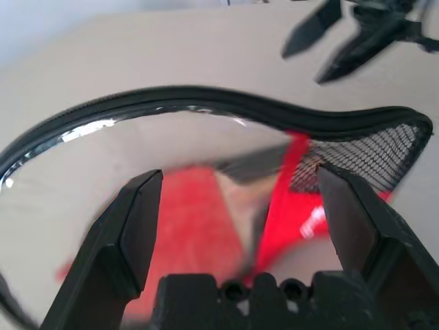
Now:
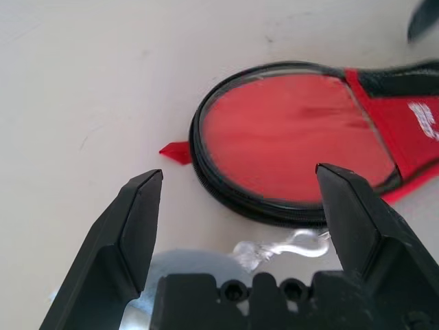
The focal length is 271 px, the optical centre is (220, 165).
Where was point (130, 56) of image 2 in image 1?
[182, 140]
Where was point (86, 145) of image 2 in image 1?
hidden
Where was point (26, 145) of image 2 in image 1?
hidden
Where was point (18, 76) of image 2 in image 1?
[86, 168]
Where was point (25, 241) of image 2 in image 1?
out of view
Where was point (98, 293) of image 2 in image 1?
on the gripper
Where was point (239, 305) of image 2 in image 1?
on the gripper
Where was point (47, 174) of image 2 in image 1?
hidden
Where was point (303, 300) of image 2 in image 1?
on the gripper
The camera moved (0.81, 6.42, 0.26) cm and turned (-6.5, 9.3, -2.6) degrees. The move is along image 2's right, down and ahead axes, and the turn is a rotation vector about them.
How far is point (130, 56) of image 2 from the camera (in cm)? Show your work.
In image 1: (182, 140)
Lens distortion: small
Without the rotation = (182, 140) rotated by (6.5, -9.3, 2.6) degrees = (137, 104)
Shift in y = 104 - 56 = 48 px
Pixels from centre = 104 - 165 = -61 px
Depth = (focal length * move down - pixels from centre * move ahead) / shift = (271 * 6.42 - (-61) * 0.26) / 48 = (1739.82 - (-15.86)) / 48 = 1755.68 / 48 = 36.6 cm
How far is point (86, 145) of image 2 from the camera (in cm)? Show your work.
In image 1: hidden, so can't triangulate
Depth ≈ 26.2 cm
